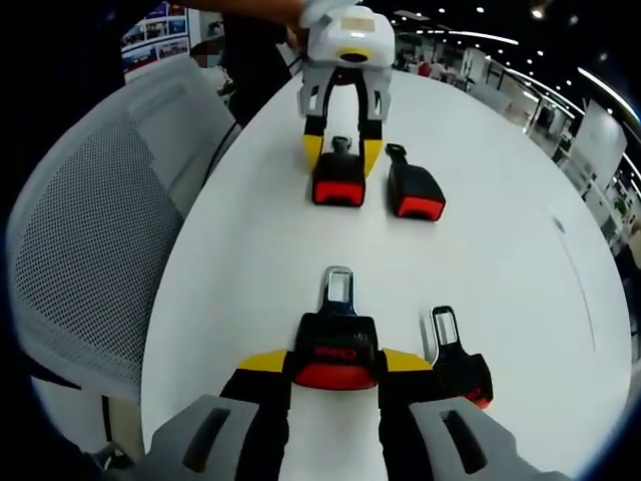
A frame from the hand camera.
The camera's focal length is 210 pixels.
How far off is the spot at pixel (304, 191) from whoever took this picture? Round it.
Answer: Depth: 23 centimetres.
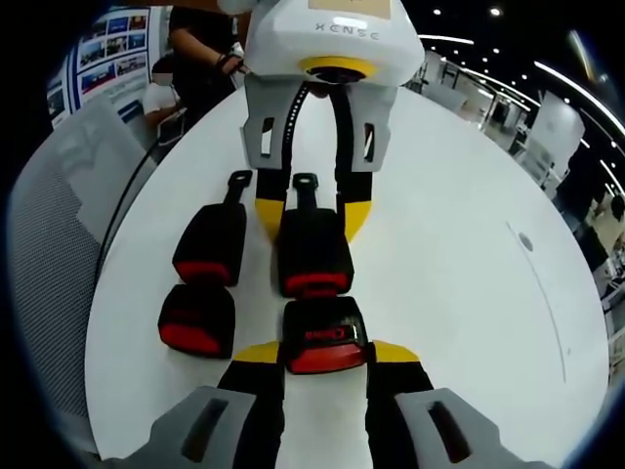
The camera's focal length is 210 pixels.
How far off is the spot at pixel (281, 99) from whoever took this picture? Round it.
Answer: Depth: 10 centimetres.
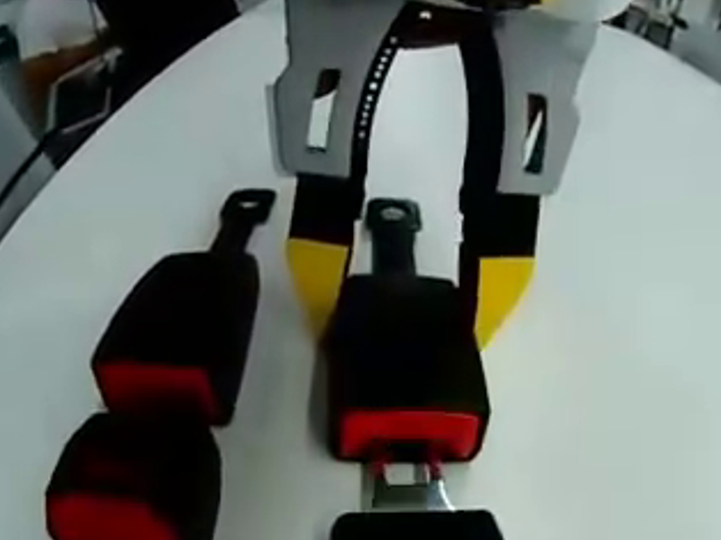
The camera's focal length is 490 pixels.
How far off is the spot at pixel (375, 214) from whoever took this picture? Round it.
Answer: Depth: 26 centimetres.
